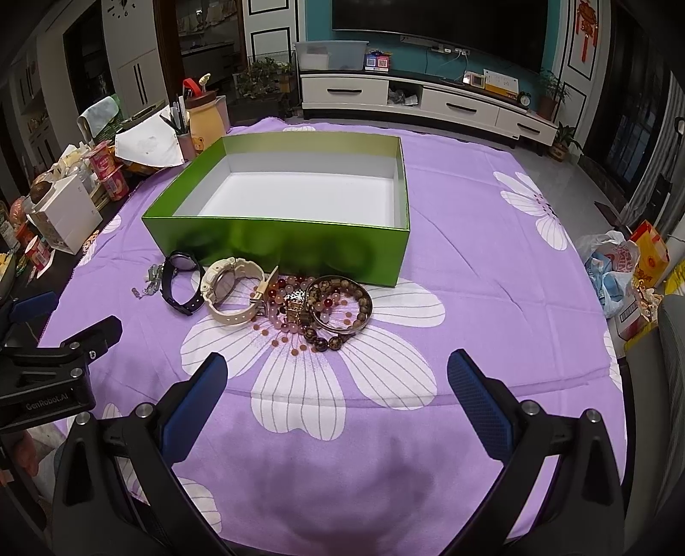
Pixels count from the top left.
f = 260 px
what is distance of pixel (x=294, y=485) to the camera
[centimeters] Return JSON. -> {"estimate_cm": 14.8}
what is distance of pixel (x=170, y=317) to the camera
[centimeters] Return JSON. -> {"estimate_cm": 23.3}
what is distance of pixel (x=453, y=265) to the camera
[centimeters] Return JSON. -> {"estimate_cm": 27.3}
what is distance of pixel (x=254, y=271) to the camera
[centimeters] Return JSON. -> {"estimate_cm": 25.0}
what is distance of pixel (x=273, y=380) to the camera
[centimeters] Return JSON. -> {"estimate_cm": 20.0}
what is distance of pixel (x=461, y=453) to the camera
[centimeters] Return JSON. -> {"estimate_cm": 15.7}
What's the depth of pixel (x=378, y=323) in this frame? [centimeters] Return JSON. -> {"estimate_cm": 23.3}
